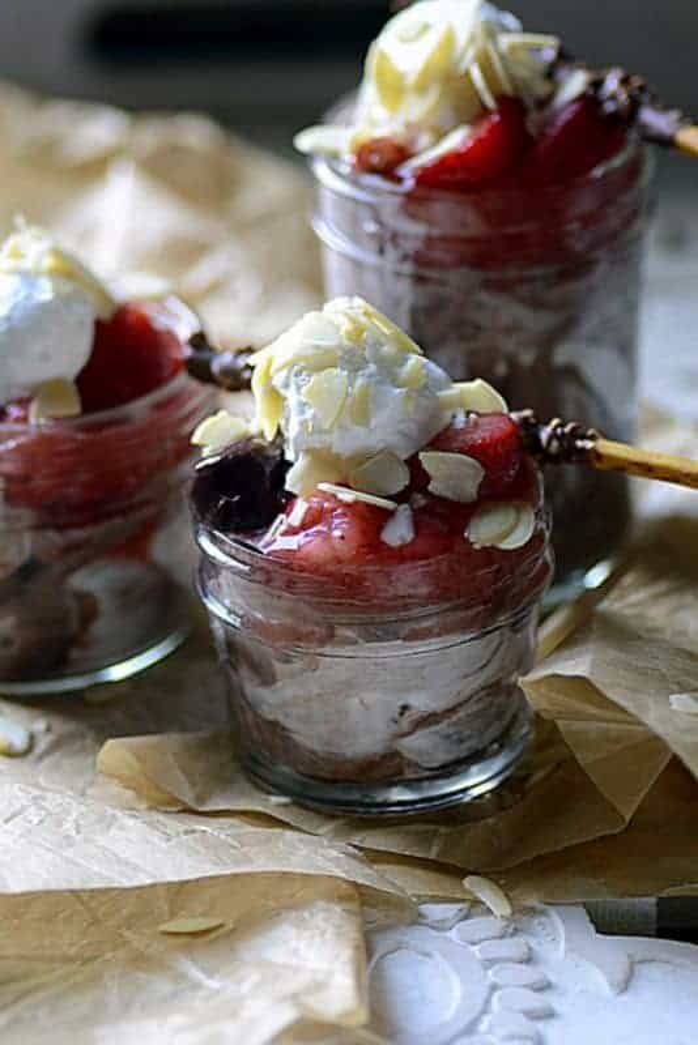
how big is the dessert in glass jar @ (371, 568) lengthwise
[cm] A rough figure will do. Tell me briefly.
Maybe 10 cm.
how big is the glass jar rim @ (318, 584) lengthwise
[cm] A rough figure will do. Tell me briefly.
Maybe 7 cm.
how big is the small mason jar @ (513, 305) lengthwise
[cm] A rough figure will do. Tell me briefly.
Maybe 11 cm.
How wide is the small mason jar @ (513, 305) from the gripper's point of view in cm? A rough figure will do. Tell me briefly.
Around 6 cm across.
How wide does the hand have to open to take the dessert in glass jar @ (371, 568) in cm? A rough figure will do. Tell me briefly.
Probably around 7 cm.
